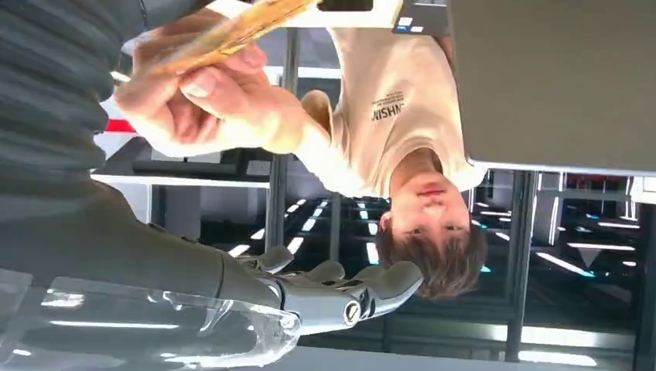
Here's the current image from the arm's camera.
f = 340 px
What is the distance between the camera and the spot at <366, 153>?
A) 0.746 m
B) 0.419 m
A)
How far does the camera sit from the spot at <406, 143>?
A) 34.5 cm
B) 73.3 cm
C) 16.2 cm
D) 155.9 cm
B)
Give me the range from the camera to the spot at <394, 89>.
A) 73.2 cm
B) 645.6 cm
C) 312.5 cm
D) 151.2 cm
A)
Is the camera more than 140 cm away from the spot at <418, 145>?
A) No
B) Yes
A)
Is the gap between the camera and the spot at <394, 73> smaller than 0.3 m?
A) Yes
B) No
B)
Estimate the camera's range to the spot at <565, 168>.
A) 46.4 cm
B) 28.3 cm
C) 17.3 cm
C)
